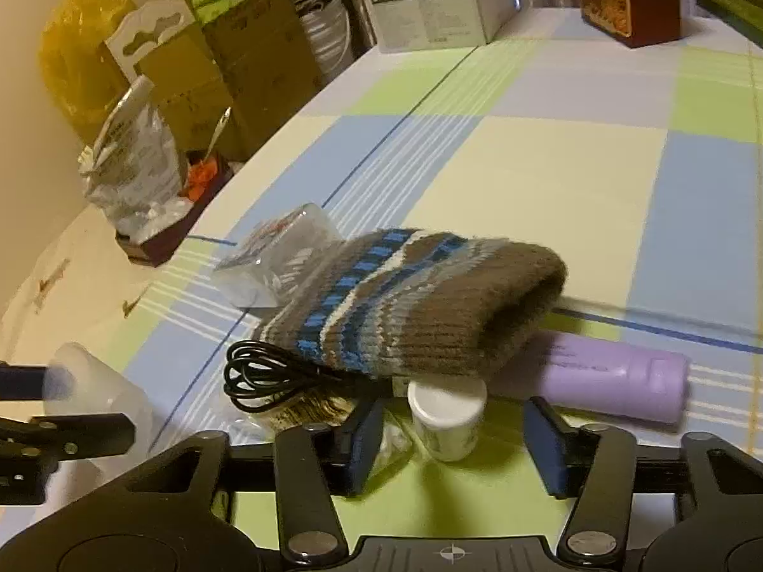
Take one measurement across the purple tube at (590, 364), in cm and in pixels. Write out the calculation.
True span ≈ 2.9 cm
Edge pixels: (583, 409), (595, 338)
Span in pixels = √((595 − 583)² + (409 − 338)²) = 72 px
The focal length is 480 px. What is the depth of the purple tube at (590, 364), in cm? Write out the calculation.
Distance = focal length × true span ÷ span in pixels = 480 × 2.9 ÷ 72 = 19.3 cm
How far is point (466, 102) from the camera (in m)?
0.39
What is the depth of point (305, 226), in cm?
24.5
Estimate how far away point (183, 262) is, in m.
0.34
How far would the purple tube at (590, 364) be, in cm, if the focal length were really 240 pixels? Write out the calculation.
Distance = focal length × true span ÷ span in pixels = 240 × 2.9 ÷ 72 = 9.7 cm
